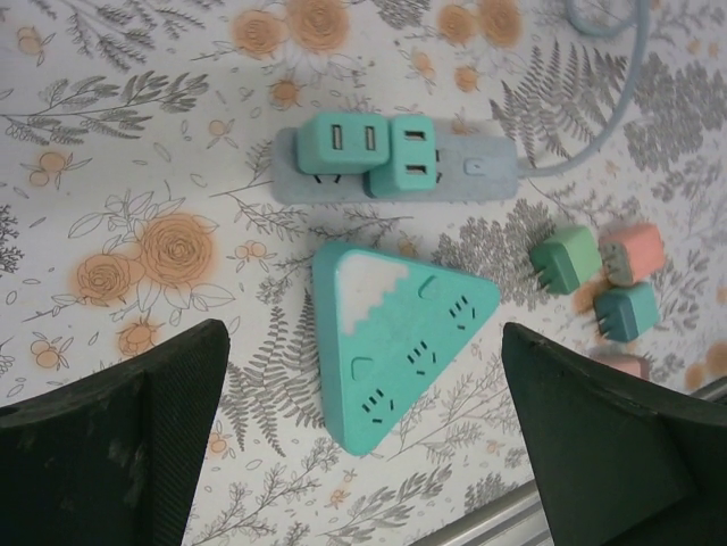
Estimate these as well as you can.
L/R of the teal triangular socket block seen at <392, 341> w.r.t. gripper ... Right.
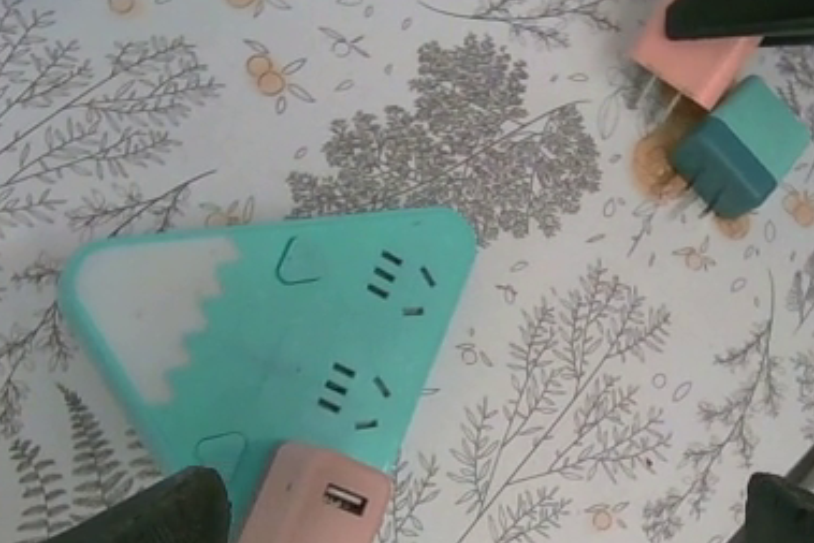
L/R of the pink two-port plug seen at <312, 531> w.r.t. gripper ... Left.
